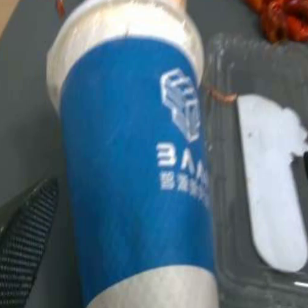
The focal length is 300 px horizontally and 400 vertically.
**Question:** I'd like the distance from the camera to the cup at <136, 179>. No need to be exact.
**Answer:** About 5 in from the camera.

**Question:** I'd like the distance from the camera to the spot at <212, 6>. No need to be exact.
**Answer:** About 15 in from the camera.

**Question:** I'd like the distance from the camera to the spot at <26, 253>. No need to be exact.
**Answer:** About 4 in from the camera.

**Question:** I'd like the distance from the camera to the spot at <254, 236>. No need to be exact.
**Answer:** About 7 in from the camera.

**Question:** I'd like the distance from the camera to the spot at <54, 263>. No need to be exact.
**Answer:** About 6 in from the camera.

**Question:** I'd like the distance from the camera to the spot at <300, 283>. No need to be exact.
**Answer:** About 7 in from the camera.

